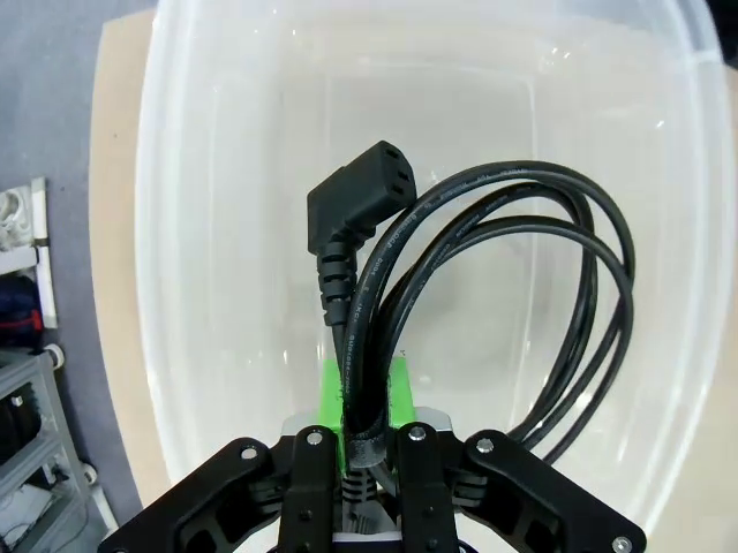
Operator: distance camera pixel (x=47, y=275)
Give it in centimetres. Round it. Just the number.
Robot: 109
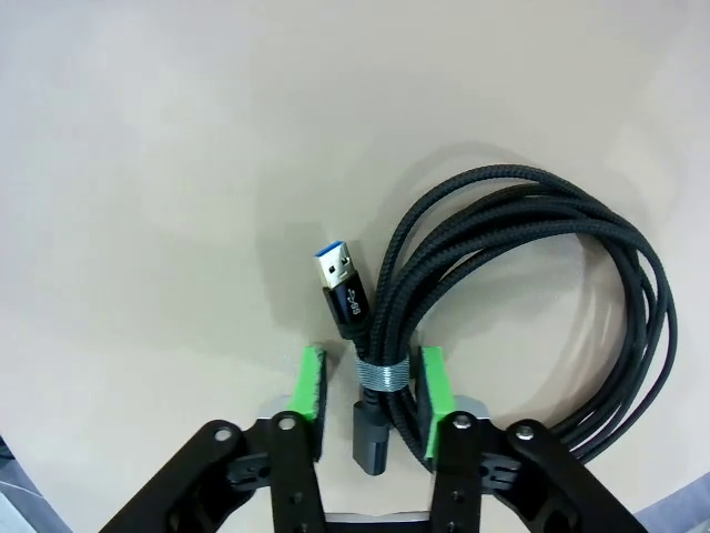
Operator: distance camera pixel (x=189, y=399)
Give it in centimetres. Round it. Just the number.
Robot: 17
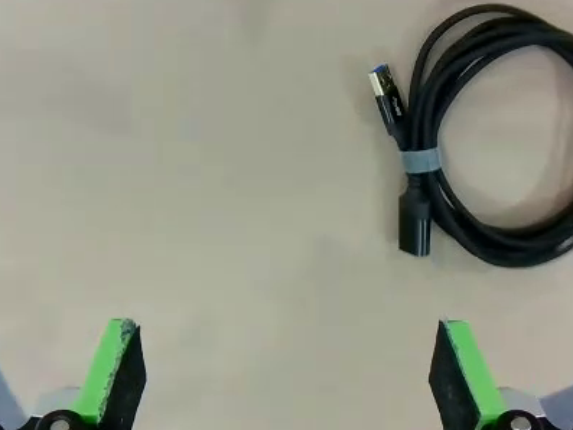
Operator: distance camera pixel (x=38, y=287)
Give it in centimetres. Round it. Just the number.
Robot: 28
